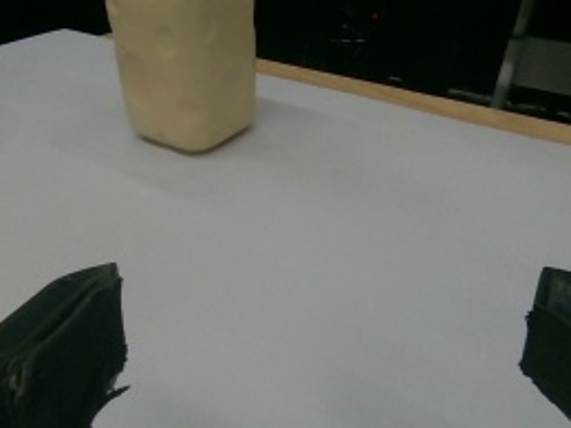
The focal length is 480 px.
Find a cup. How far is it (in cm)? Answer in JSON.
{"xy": [188, 67], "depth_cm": 31.5}
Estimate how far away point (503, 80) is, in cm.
151.9
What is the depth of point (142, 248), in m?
0.28
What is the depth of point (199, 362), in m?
0.21
